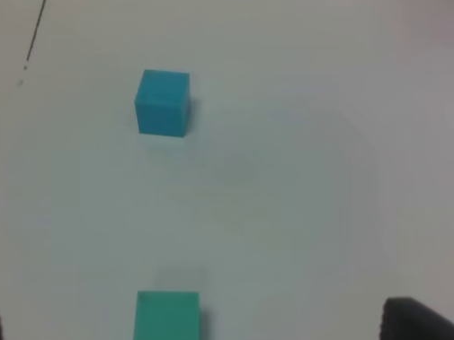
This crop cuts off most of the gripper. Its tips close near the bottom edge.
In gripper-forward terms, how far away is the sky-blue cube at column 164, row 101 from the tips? Roughly 32.2 cm.
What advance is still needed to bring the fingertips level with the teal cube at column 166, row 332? Roughly 15.9 cm.
